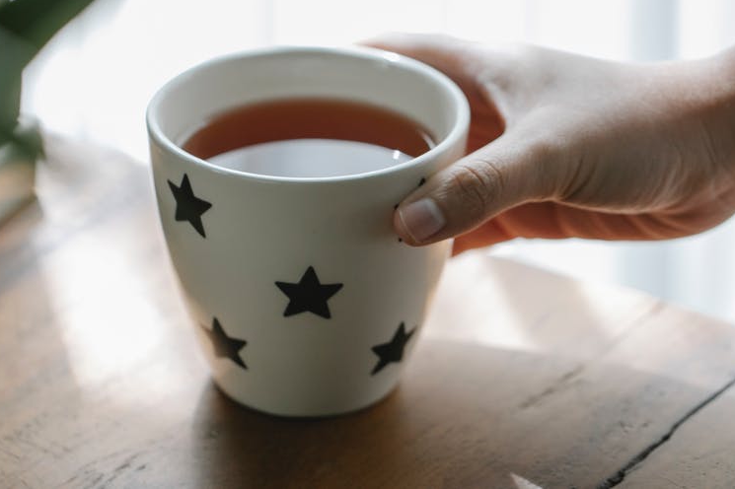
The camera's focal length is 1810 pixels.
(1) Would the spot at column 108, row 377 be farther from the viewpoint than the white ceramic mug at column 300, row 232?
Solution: Yep.
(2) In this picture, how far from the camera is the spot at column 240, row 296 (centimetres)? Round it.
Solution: Approximately 48 cm.
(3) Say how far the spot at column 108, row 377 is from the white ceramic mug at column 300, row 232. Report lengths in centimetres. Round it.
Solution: Approximately 10 cm.
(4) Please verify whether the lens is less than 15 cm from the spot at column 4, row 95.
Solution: Nope.
